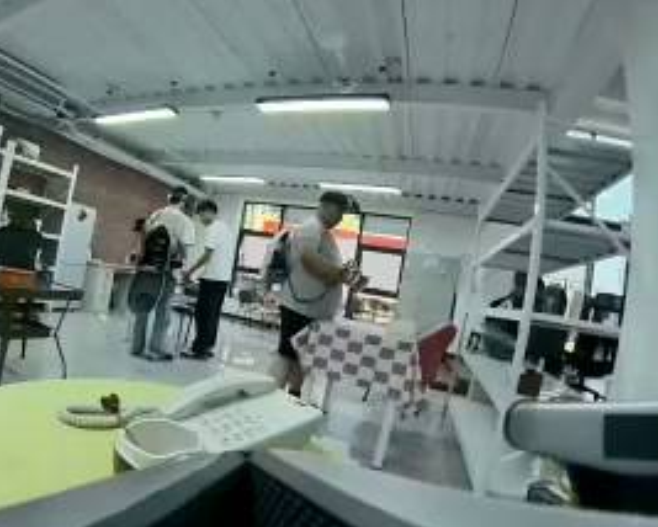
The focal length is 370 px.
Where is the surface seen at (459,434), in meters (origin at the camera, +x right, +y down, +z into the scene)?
(0.846, 1.053, 2.251)

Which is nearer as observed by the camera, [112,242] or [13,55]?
[13,55]

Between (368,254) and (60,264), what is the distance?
150.25 inches

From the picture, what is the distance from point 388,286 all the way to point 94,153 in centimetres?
414.1

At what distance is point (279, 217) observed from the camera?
15.354ft

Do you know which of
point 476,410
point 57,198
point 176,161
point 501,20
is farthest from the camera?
point 176,161

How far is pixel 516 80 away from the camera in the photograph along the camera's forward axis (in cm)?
266.1

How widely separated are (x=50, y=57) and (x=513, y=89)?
409.4cm

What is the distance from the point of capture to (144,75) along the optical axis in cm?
304.5

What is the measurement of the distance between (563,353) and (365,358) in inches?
83.96

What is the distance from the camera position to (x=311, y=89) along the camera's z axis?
3.096 metres

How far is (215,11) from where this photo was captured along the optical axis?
2.184 m

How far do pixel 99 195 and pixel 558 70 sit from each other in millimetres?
4887

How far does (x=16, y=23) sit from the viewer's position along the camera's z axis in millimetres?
1921

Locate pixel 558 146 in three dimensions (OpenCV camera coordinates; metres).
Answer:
(1.113, -0.542, 1.696)

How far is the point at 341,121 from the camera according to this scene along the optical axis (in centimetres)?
370.8

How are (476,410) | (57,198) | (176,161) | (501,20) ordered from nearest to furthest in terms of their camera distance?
(501,20)
(476,410)
(57,198)
(176,161)

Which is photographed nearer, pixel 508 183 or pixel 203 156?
pixel 508 183

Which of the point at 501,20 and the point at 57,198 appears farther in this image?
the point at 57,198

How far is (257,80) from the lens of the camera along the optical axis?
3.108m

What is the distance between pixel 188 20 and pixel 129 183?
2868 mm

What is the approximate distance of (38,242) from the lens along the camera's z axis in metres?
3.100

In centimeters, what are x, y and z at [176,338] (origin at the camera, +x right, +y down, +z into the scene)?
(-160.7, 82.5, 369.4)
